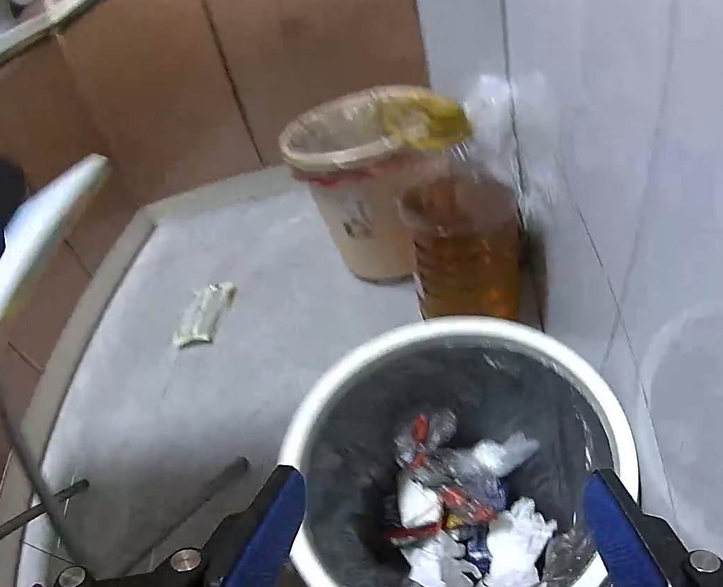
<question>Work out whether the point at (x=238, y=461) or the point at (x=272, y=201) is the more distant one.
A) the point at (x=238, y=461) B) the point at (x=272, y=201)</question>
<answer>B</answer>
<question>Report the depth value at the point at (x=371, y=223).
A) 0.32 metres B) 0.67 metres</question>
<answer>B</answer>
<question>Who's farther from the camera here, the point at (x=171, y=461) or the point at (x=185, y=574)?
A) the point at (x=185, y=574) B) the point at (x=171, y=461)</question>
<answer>B</answer>
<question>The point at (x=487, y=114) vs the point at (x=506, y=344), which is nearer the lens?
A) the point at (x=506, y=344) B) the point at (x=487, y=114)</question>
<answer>A</answer>
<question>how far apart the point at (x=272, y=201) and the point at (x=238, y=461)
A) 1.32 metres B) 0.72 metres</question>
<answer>B</answer>
